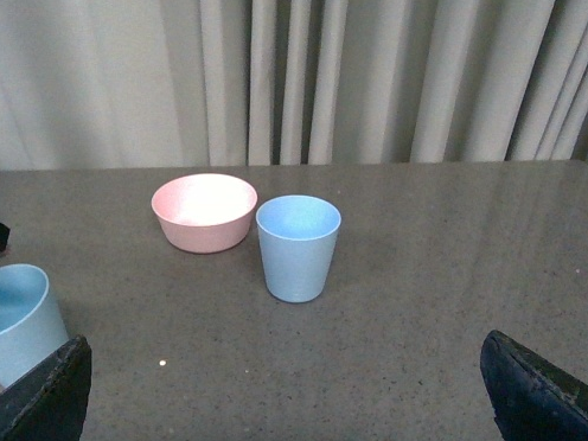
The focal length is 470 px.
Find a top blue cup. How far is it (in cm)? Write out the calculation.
Pixel: (299, 225)
Edge pixels: (298, 195), (298, 301)
Span in the image = 301 - 195 = 106 px
Physical span ≈ 10.3 cm
Depth = focal length × physical span / span in the image = 470 × 10.3 / 106 = 45.7 cm
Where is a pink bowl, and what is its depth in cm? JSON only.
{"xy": [204, 210], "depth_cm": 59.5}
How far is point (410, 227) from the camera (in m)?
0.570
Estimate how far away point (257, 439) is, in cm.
33.5
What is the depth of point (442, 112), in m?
0.674
